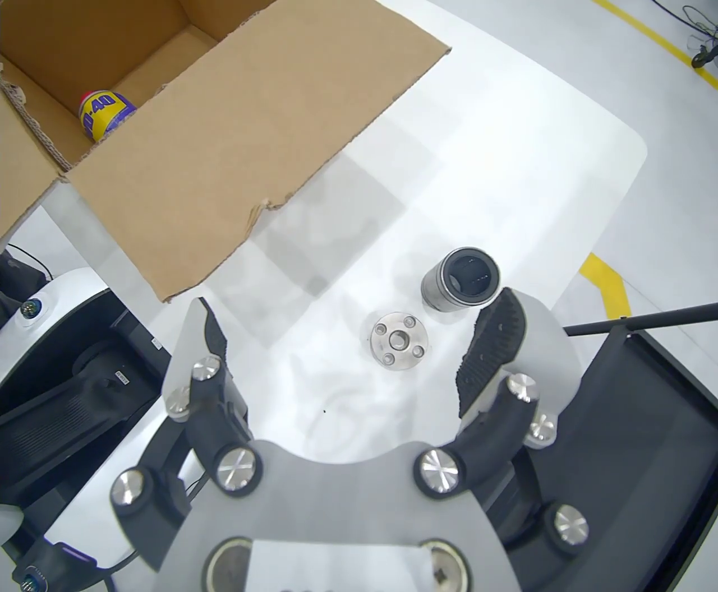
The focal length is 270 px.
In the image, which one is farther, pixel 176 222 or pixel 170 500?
pixel 176 222

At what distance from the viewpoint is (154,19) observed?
0.327 meters

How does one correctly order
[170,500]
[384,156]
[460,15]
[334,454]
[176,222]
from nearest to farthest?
[170,500], [176,222], [334,454], [384,156], [460,15]

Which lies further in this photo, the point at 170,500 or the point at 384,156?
the point at 384,156

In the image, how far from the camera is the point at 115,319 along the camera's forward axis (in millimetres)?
641

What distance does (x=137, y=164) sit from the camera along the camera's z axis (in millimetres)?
153

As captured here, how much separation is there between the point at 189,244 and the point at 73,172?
101 millimetres

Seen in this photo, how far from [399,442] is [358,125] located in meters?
0.284

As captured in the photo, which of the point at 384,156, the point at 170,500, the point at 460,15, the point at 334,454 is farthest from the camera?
the point at 460,15

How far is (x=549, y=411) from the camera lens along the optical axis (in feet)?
0.227

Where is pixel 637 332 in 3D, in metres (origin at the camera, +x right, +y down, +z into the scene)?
(0.542, 0.084, 0.461)

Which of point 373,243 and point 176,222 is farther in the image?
point 373,243

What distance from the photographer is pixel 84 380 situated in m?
0.578

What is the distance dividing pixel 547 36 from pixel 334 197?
5.543 ft

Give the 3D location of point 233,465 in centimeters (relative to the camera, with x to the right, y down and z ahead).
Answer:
(-2.5, 3.7, 5.4)

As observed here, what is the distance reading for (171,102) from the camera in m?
0.159

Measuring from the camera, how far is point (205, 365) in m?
0.081

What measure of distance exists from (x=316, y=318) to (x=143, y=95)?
1.294 ft

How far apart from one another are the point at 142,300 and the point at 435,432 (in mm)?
360

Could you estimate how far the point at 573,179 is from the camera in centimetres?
30.8

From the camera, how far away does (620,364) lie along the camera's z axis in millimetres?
467

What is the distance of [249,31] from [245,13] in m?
0.177

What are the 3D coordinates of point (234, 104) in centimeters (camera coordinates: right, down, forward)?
(-7.1, -11.1, 15.6)
